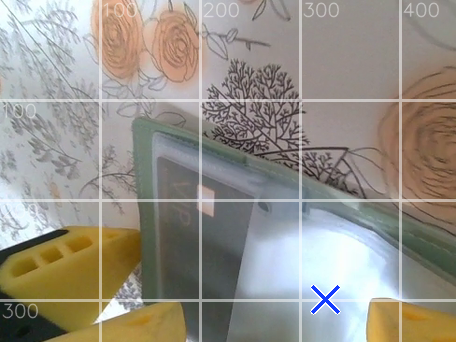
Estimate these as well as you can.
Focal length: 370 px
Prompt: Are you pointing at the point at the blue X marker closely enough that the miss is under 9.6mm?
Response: nope

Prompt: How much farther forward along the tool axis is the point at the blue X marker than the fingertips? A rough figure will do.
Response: 21mm

